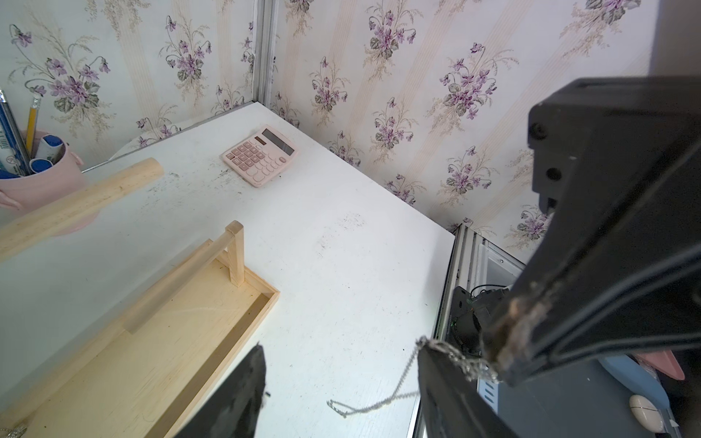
Question: How far away does point (589, 55) sit from the point where this was shot?
a: 150.0 cm
b: 44.1 cm
c: 81.3 cm
Answer: b

Question: Tell me how far into the scene point (550, 141) sits, measured from the camera.
a: 10.3 cm
b: 20.9 cm
c: 14.6 cm
d: 7.2 cm
Answer: a

Question: Along the viewing direction, how far away is point (356, 188)?
a: 151.2 cm
b: 227.1 cm
c: 100.7 cm
d: 67.1 cm
Answer: d

